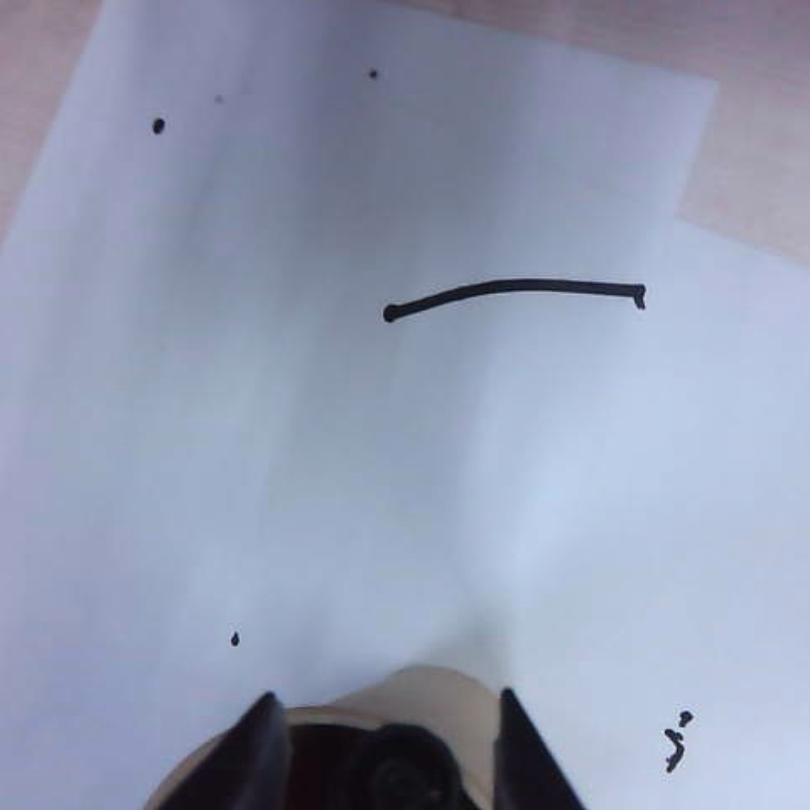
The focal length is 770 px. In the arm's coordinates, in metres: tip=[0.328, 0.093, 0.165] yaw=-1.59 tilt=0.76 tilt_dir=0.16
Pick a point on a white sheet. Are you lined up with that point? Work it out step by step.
White sheet: pixel (616, 510)
Spot straight below the gripper: (516, 621)
Offset right in the image ~ 0.029 m
Offset up in the image ~ 0.032 m
Image right, in the arm's axes = (cos(yaw), sin(yaw)) = (cos(-1.59), sin(-1.59)) = (-0.019, -1.000)
Image up, in the arm's axes = (-sin(yaw), cos(yaw)) = (1.000, -0.019)
Move = offset right * image right + offset up * image up = 0.029 * (-0.019, -1.000) + 0.032 * (1.000, -0.019) = (0.031, -0.030) m
Goal = tip + move = (0.328, 0.093) + (0.031, -0.030) = (0.359, 0.063) m
Length of the move = sqrt(0.031**2 + (-0.030)**2) = 0.043 m
Lined up (within 0.02 m)? 0.043 >= 0.02, so no
